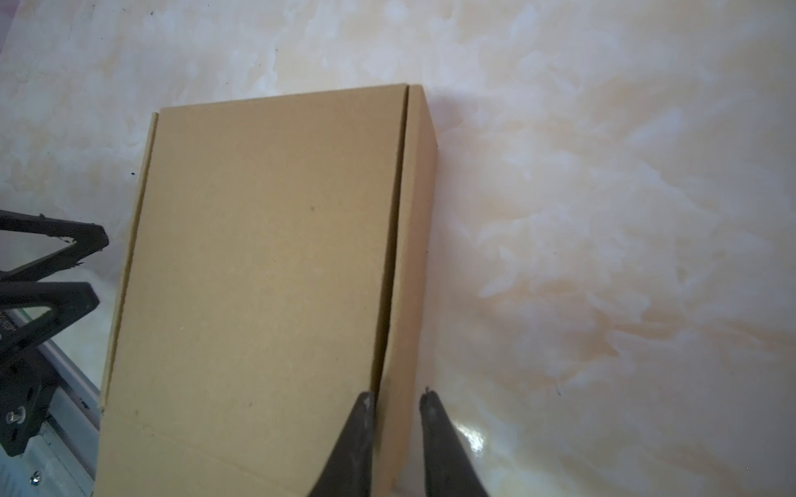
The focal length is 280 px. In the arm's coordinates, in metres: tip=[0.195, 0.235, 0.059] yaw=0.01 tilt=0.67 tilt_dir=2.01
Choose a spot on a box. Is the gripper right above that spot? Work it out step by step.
Box: pixel (269, 304)
Where the gripper would land: (428, 367)
Offset right in the image ≈ -0.058 m
Offset up in the image ≈ 0.032 m
Image right, in the arm's axes = (cos(yaw), sin(yaw)) = (cos(0.01), sin(0.01)) = (1.000, 0.010)
Image up, in the arm's axes = (-sin(yaw), cos(yaw)) = (-0.010, 1.000)
Move = offset right × image right + offset up × image up = -0.058 × (1.000, 0.010) + 0.032 × (-0.010, 1.000) = (-0.058, 0.031) m
Target = tip + move = (0.195, 0.235) + (-0.058, 0.031) = (0.137, 0.266) m
Length of the move = √((-0.058)² + 0.031²) = 0.066 m
Lined up (within 0.02 m)? 0.066 ≥ 0.02, so no
